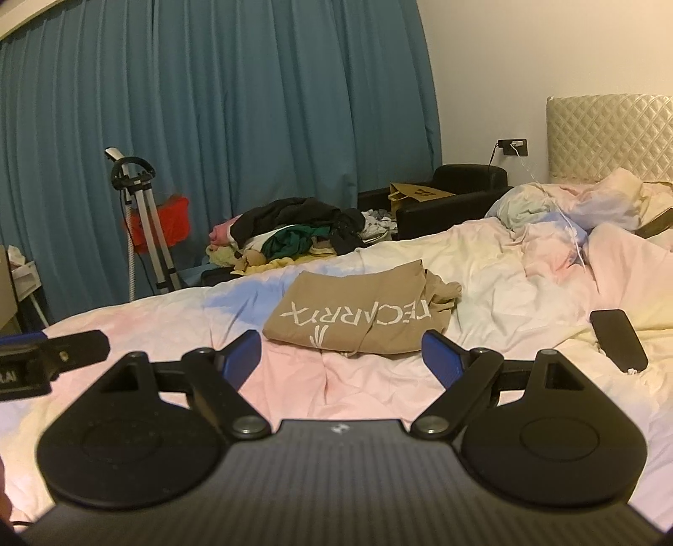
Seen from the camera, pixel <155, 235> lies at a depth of 116.4 centimetres.
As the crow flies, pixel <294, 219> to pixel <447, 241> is 77.5 centimetres.
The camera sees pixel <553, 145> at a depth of 97.5 centimetres.
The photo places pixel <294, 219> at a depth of 132.9 centimetres.
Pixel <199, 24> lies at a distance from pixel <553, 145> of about 193.5 centimetres.
